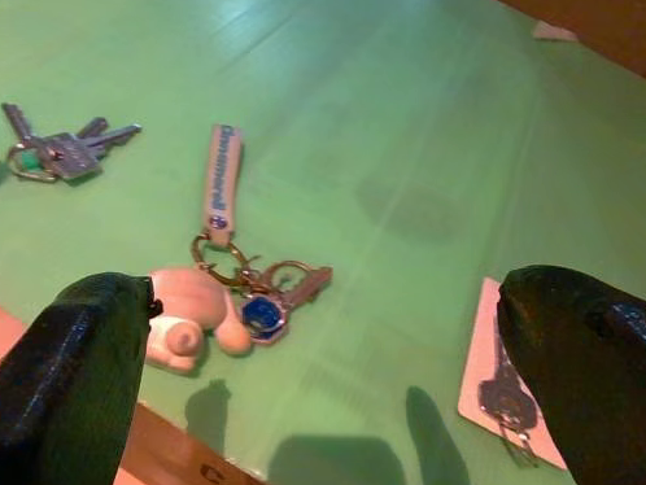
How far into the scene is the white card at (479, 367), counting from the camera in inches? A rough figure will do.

Close to 9 inches.

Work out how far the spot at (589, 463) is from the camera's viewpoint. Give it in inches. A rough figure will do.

3 inches or so.

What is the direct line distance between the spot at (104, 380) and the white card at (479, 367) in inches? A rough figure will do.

Roughly 8 inches in a straight line.

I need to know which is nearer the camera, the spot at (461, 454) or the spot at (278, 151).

The spot at (461, 454), by the look of it.

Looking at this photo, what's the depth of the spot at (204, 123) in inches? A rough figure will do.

The camera is 11 inches from the spot at (204, 123).

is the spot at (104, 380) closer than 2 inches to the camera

No

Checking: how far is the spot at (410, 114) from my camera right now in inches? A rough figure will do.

It's roughly 13 inches from the lens.

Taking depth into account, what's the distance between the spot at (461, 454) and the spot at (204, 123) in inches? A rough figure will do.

8 inches or so.

